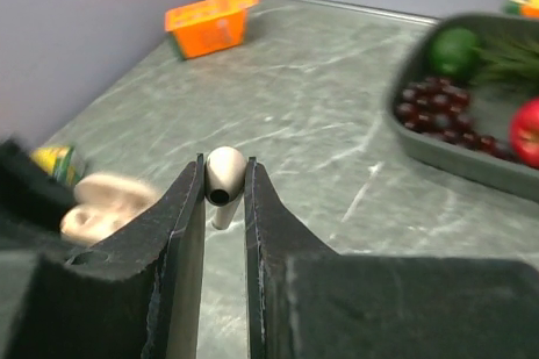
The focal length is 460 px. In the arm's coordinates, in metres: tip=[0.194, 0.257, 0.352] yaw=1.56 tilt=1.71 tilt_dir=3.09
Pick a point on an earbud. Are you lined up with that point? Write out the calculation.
Earbud: at (227, 163)
Going straight down, the gripper lands at: (225, 173)
Offset right in the image ≈ 0.004 m
Offset up in the image ≈ -0.006 m, ignoring height (the point only appears above the landing spot because of the viewpoint)
Image right, in the arm's axes = (cos(yaw), sin(yaw)) = (cos(1.56), sin(1.56)) = (0.011, 1.000)
Image up, in the arm's axes = (-sin(yaw), cos(yaw)) = (-1.000, 0.011)
Move = offset right × image right + offset up × image up = 0.004 × (0.011, 1.000) + (-0.006) × (-1.000, 0.011) = (0.006, 0.004) m
New position = tip + move = (0.194, 0.257) + (0.006, 0.004) = (0.200, 0.261) m
Distance to move = √(0.006² + 0.004²) = 0.007 m
Lined up (within 0.02 m)? 0.007 < 0.02, so yes
